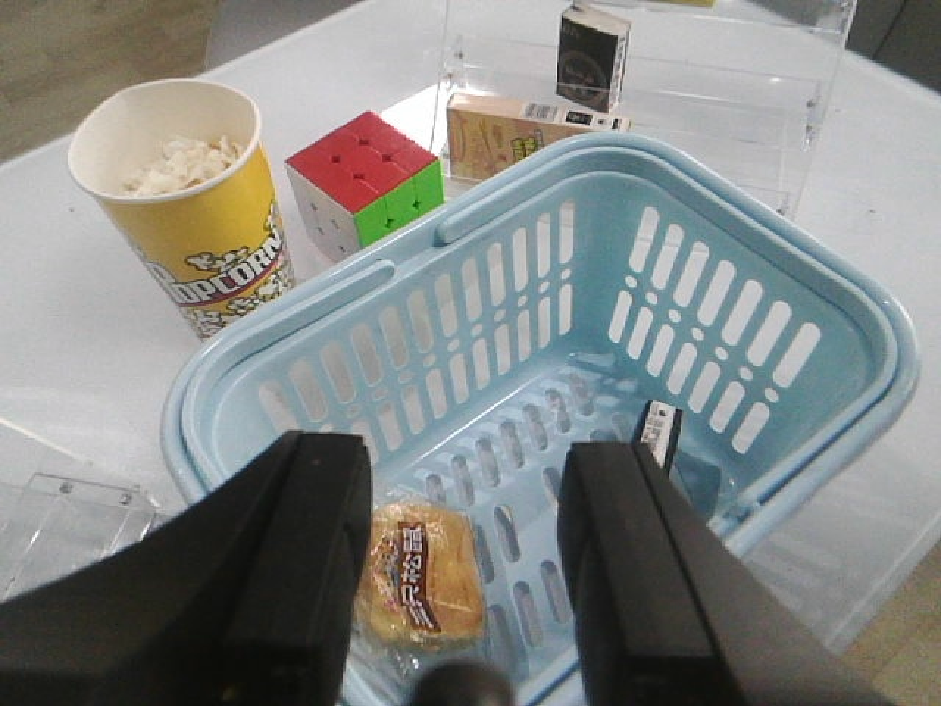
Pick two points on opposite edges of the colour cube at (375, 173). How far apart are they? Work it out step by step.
Real size ≈ 11.4 cm
Endpoints: (304, 215), (421, 147)
Apparent size = √((421 − 304)² + (215 − 147)²) = 135 px
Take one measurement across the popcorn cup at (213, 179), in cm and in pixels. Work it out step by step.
Real size ≈ 10.5 cm
Endpoints: (132, 245), (259, 144)
Apparent size = √((259 − 132)² + (245 − 144)²) = 162 px
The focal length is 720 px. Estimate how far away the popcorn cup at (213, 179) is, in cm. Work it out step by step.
Distance = focal length × real size / apparent size = 720 × 10.5 / 162 = 46.7 cm
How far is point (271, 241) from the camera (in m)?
0.514
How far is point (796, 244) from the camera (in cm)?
37.0
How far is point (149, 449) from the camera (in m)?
0.524
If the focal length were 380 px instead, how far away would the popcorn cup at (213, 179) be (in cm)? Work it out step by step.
Distance = focal length × real size / apparent size = 380 × 10.5 / 162 = 24.6 cm
